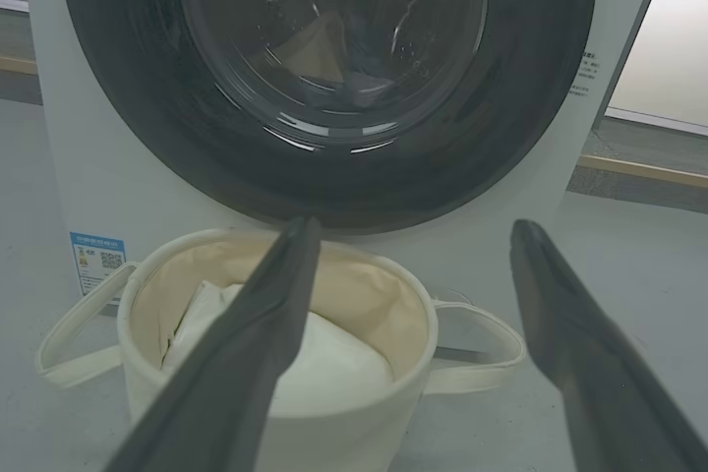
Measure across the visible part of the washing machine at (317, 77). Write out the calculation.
Real size ≈ 59.5 cm
Opposite edges: (39, 77), (610, 77)
Size in pixels = 610 - 39 = 571 px
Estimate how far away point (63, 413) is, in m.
0.54
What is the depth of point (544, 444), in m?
0.64
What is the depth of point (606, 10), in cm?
47.4
